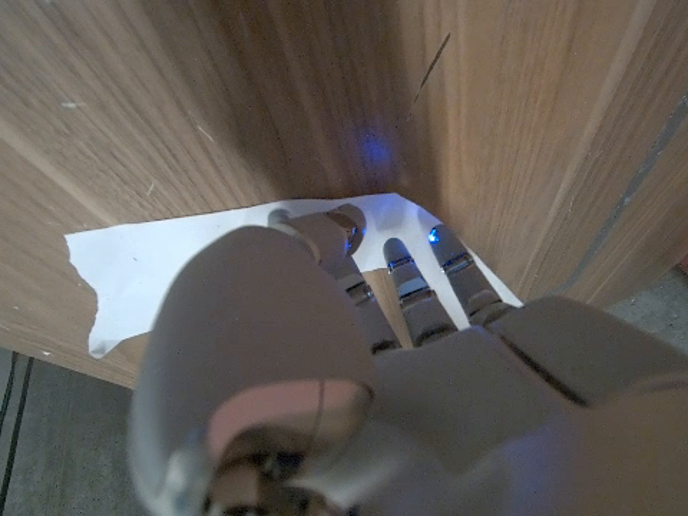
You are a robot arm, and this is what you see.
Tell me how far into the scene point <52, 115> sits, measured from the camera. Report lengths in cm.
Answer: It's roughly 10.2 centimetres from the lens.
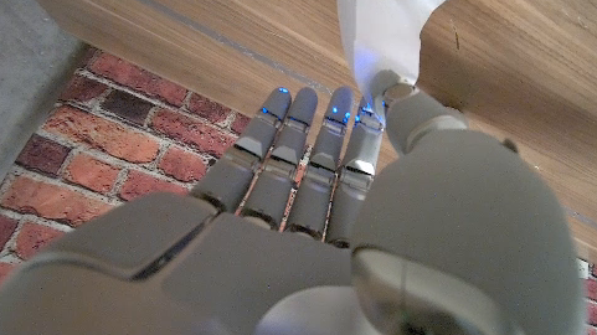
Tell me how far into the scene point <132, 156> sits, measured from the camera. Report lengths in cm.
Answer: It's roughly 61.3 centimetres from the lens.
